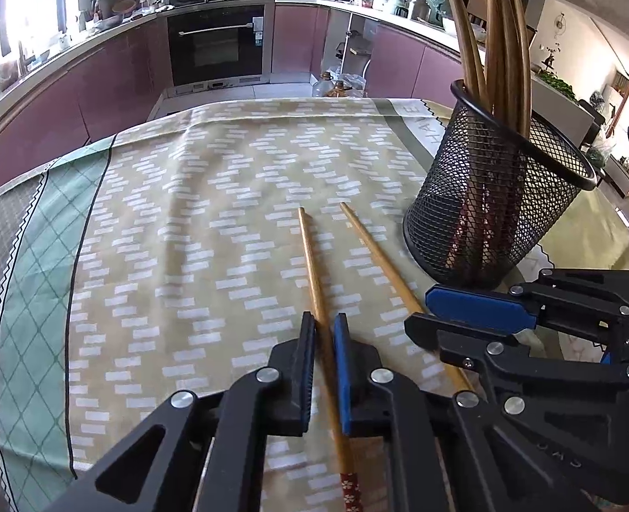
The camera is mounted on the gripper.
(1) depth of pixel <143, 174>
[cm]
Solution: Somewhere near 18.2 cm.
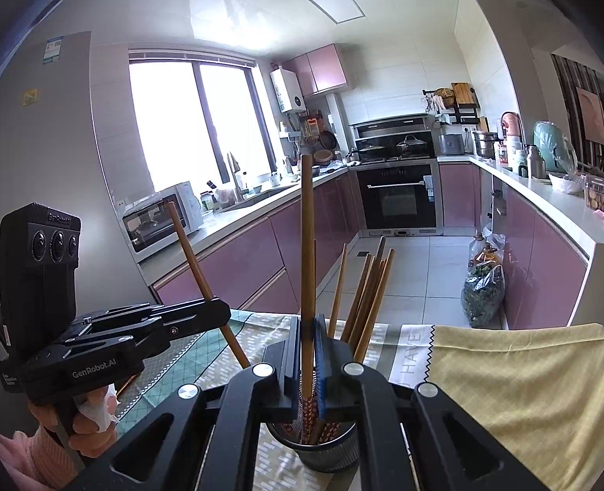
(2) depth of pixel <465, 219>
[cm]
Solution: Somewhere near 196.0 cm.
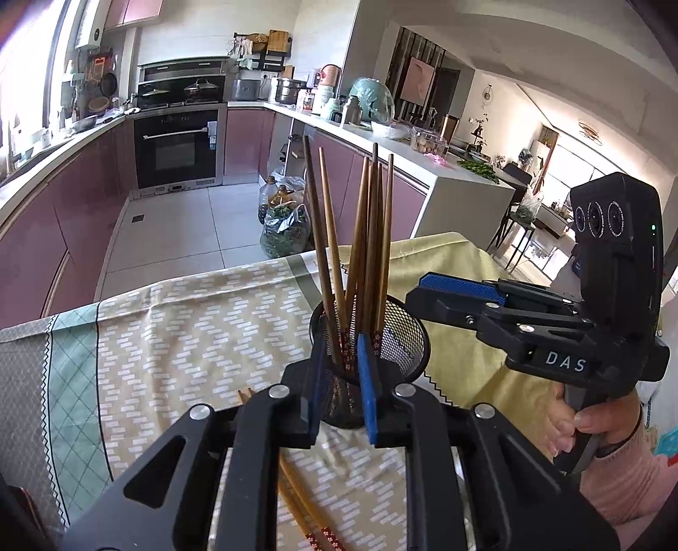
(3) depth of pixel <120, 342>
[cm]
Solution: Somewhere near 20.5 cm.
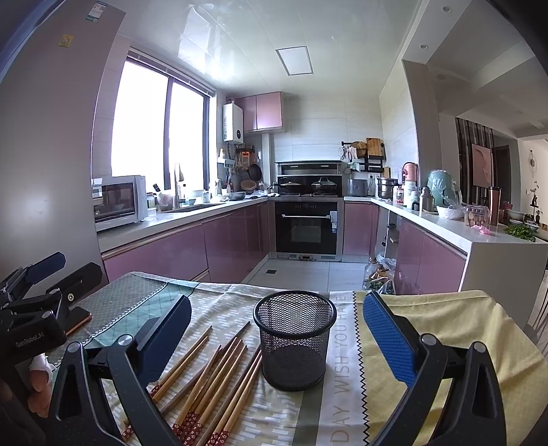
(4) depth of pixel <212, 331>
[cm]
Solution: Somewhere near 32.3 cm.
